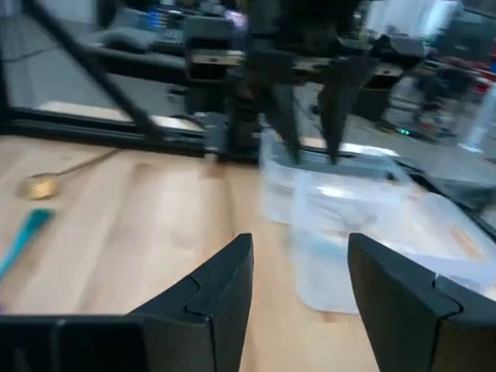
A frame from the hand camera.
Along the approach direction, how far must the gripper still advance to reach the gold spoon?
[A] 263 millimetres
[B] 560 millimetres
[C] 181 millimetres
[D] 384 millimetres

A

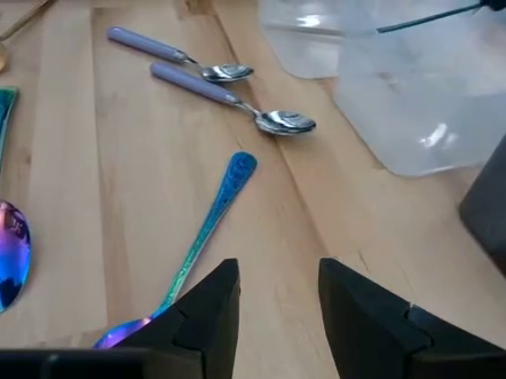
Along the approach direction, how far must the gripper still advance to reach the silver spoon at (278, 121)?
[A] 33 millimetres
[B] 208 millimetres
[C] 60 millimetres
[D] 112 millimetres

B

